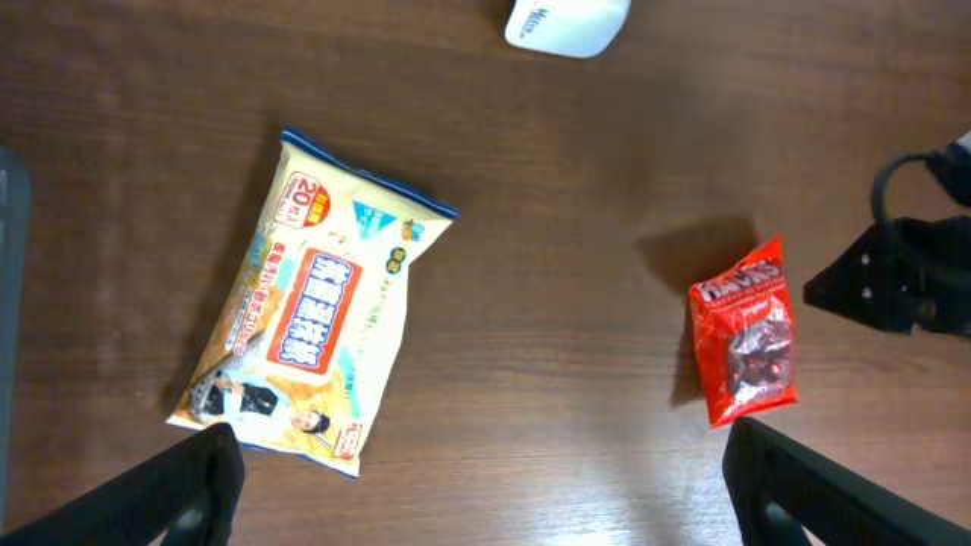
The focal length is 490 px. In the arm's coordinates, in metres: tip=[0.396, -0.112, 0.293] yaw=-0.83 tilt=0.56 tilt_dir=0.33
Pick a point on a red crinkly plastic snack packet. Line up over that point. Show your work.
Red crinkly plastic snack packet: pixel (739, 302)
Going straight down, the gripper lands at: (391, 336)
Offset right in the picture ≈ 0.295 m
Offset up in the picture ≈ 0.029 m
Picture right, in the arm's axes = (cos(yaw), sin(yaw)) = (cos(-0.83), sin(-0.83)) = (0.675, -0.738)
Picture up, in the arm's axes = (-sin(yaw), cos(yaw)) = (0.738, 0.675)
Move = offset right × picture right + offset up × picture up = 0.295 × (0.675, -0.738) + 0.029 × (0.738, 0.675) = (0.221, -0.198) m
New position = tip + move = (0.396, -0.112) + (0.221, -0.198) = (0.617, -0.310) m
Length of the move = √(0.221² + (-0.198)²) = 0.297 m
Lined up already (within 0.02 m)? 0.297 ≥ 0.02, so no
